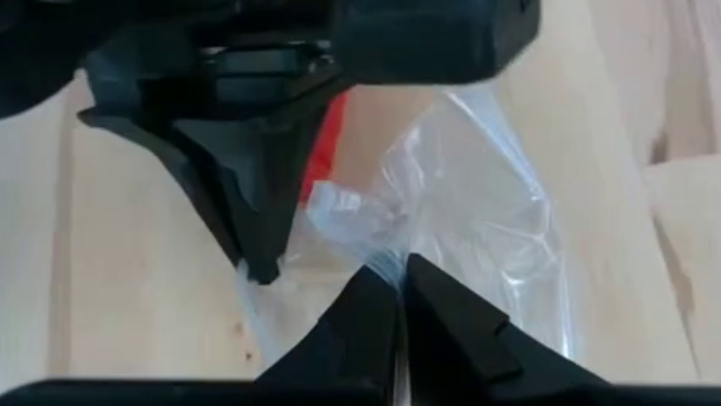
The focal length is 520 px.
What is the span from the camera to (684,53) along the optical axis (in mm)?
231

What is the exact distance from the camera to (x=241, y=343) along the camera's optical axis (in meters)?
0.233

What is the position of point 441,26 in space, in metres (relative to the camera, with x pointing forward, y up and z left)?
(0.101, 0.034, -0.015)

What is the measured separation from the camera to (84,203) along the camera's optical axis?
26.1 centimetres

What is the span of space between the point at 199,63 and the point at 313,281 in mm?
117

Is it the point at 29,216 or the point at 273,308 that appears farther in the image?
the point at 29,216

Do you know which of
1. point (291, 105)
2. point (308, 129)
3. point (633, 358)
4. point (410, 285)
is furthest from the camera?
point (633, 358)

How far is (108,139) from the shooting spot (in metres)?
0.268

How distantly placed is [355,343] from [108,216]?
0.750 feet

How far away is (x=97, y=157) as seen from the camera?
0.267m

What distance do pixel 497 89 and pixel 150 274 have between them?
0.185 meters

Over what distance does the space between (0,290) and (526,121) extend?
27.2cm

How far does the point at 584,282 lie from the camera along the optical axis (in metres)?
0.217

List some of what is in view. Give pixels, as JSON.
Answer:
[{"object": "bag", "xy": [378, 255]}]

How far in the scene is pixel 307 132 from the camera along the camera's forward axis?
174 millimetres

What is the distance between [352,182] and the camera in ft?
0.793

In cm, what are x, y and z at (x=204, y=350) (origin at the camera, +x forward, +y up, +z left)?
(23.5, -6.7, 7.1)

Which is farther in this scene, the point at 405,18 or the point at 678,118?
the point at 678,118
